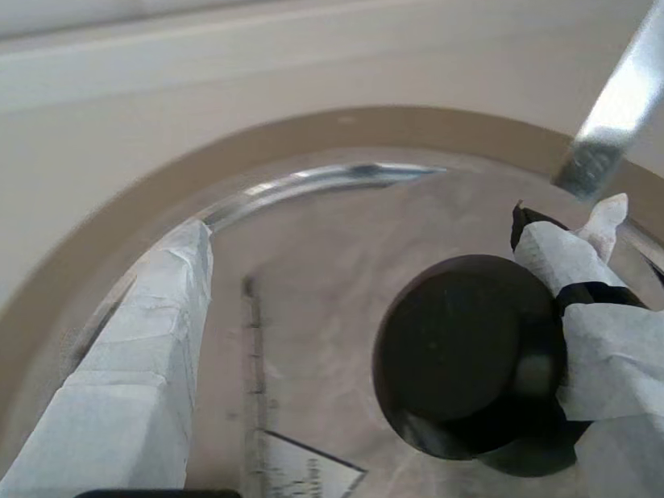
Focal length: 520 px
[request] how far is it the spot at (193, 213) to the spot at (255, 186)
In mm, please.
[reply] 26 mm
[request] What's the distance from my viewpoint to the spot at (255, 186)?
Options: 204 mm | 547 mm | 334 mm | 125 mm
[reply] 204 mm
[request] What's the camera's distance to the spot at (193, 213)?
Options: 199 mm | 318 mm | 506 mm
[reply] 199 mm
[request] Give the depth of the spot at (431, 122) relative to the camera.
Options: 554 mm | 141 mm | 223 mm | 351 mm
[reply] 223 mm
